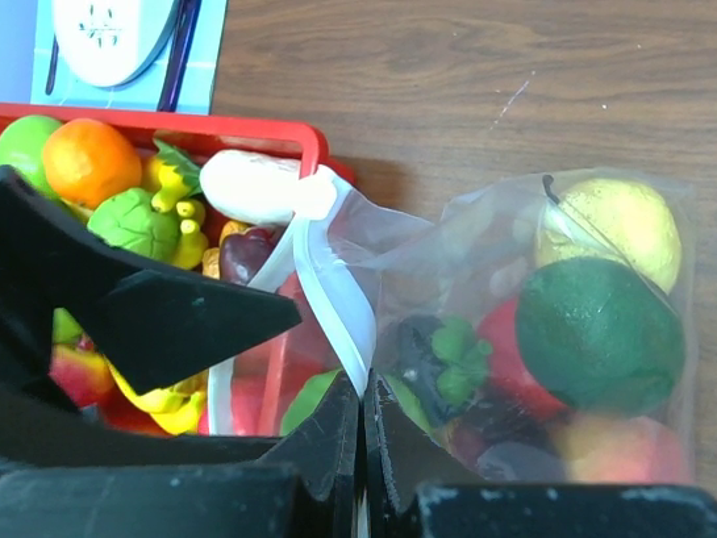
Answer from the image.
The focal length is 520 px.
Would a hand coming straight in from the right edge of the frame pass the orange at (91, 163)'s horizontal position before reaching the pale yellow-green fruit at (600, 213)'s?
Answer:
no
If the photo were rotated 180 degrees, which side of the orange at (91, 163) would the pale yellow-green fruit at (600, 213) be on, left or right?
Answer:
left
